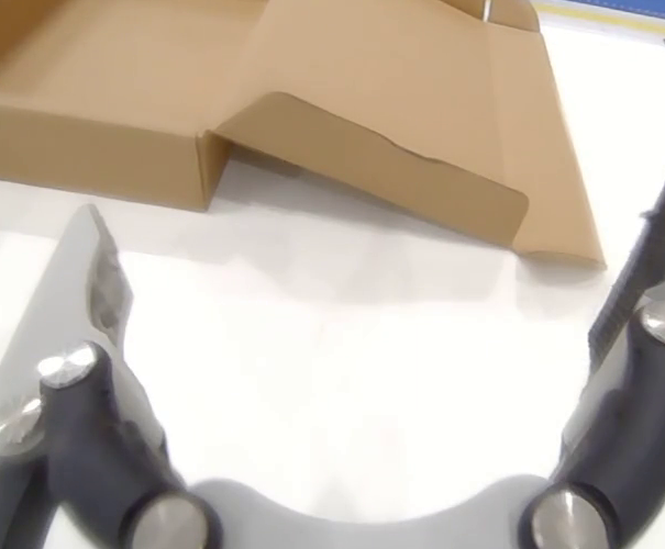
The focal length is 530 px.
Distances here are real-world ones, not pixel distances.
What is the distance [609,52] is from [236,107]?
43.1 cm

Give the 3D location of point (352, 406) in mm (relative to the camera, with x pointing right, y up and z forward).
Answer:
(10, -66, 283)

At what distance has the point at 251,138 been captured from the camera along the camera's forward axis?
296mm

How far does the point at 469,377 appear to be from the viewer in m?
0.295

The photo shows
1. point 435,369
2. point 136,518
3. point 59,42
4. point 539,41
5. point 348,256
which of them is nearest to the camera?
point 136,518

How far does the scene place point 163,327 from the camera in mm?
300

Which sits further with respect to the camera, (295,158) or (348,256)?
(348,256)

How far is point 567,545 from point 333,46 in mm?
378

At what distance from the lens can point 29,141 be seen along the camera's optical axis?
31.4 cm

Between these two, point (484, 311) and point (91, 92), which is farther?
point (91, 92)

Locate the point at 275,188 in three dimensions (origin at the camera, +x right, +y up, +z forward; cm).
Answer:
(-4.0, 5.8, 36.2)

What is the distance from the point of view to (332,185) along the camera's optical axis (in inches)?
14.43

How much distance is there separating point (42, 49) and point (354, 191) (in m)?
0.289

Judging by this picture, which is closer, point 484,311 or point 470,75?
point 484,311

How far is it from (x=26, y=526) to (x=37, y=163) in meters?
0.297

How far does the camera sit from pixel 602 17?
220.8cm

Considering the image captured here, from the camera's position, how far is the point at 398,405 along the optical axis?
0.285 m

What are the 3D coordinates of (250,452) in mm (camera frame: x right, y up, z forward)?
(-38, -82, 269)

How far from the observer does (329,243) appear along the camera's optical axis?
33.9 cm

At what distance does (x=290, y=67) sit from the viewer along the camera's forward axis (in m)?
0.346

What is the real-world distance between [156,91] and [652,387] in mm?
414

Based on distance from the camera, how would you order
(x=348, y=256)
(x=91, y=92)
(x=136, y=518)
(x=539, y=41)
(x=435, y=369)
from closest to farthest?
(x=136, y=518), (x=435, y=369), (x=348, y=256), (x=91, y=92), (x=539, y=41)

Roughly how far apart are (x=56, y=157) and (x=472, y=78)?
321mm
